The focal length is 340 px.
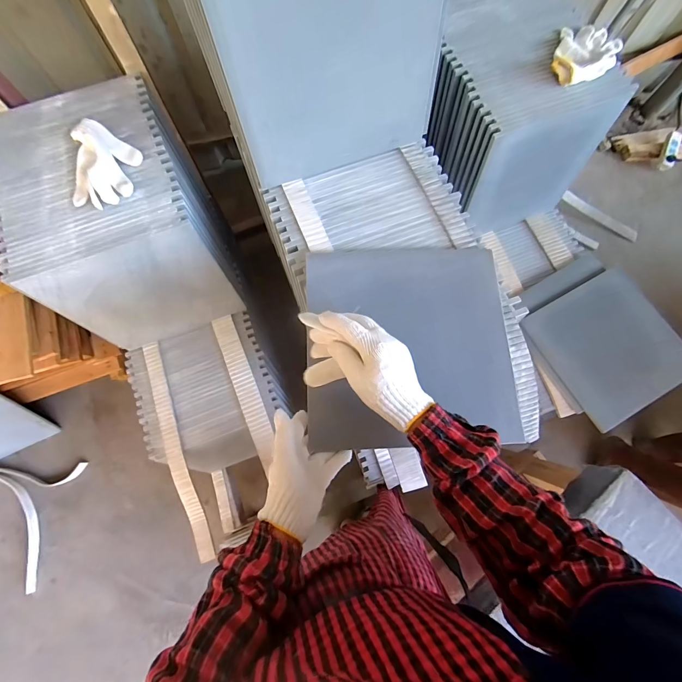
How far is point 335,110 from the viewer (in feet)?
1.79

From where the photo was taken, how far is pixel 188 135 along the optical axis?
124.2 cm

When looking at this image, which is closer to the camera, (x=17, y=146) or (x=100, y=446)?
(x=17, y=146)

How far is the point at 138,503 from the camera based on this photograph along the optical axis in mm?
1138

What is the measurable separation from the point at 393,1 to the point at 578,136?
0.52 metres

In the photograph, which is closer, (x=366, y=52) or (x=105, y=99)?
(x=366, y=52)

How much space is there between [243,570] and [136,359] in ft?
2.26

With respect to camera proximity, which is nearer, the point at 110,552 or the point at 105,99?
the point at 105,99

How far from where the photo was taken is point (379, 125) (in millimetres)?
579

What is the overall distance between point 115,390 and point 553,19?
1600 millimetres

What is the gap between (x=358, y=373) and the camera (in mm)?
385

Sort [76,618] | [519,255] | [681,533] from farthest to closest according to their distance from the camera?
1. [76,618]
2. [519,255]
3. [681,533]

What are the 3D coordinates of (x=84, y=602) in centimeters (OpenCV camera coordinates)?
(-83.2, 84.6, 109.3)

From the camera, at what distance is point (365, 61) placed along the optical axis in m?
0.50

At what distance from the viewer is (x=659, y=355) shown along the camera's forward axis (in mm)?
773

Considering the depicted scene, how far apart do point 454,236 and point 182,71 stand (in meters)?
1.15

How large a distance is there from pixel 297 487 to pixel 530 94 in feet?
2.67

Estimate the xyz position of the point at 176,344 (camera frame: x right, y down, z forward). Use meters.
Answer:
(-0.408, 0.009, 0.835)

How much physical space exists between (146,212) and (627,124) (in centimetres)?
238.9

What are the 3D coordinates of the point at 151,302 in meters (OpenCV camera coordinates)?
(-0.403, -0.082, 0.716)

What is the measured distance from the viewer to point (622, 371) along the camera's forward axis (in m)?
0.78

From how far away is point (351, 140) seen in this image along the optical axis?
58.8cm

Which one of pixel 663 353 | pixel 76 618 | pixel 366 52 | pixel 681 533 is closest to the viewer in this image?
pixel 366 52
